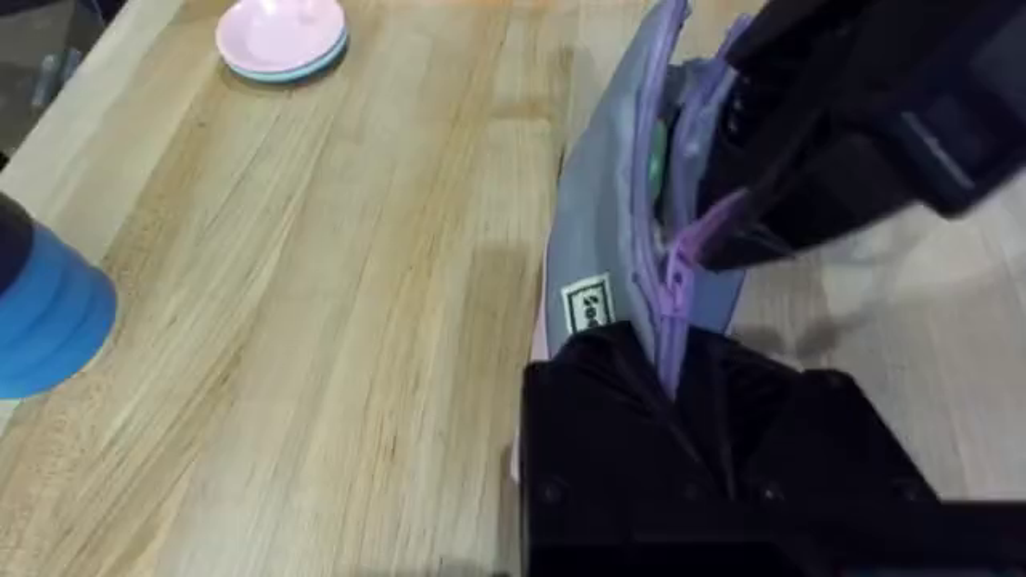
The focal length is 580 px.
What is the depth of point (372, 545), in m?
0.233
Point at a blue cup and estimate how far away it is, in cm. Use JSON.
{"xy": [48, 305], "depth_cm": 24.8}
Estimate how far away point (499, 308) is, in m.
0.284
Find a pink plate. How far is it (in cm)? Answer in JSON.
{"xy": [282, 37], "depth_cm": 37.3}
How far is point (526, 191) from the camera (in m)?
0.319
